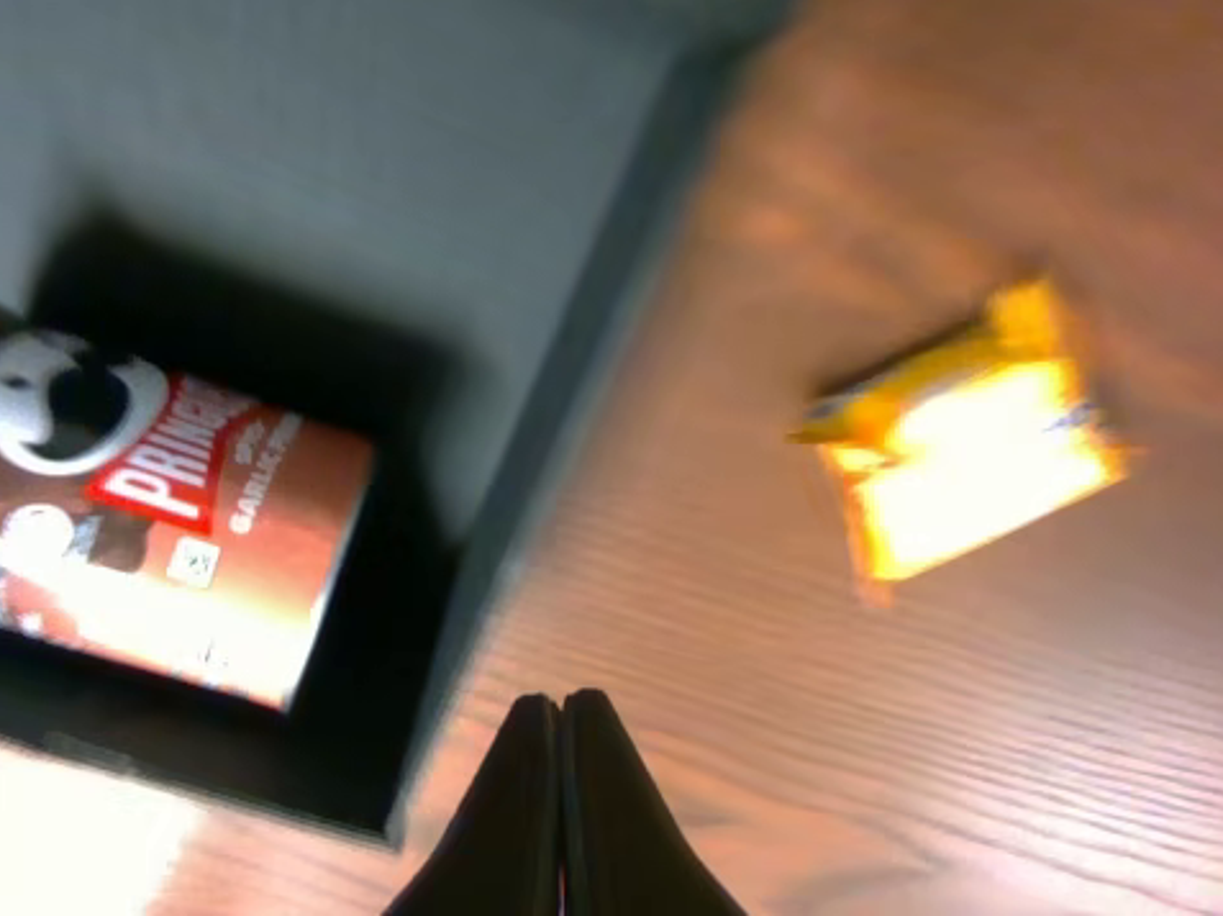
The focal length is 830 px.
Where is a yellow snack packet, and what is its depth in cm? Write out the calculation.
Location: (962, 442)
Edge pixels: (918, 351), (1008, 530)
Apparent size = √((1008 − 918)² + (530 − 351)²) = 200 px
Actual size ≈ 5.2 cm
Distance = focal length × actual size / apparent size = 830 × 5.2 / 200 = 21.6 cm
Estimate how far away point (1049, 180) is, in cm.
20.2
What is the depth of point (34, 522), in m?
0.165
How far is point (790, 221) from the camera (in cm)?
20.6
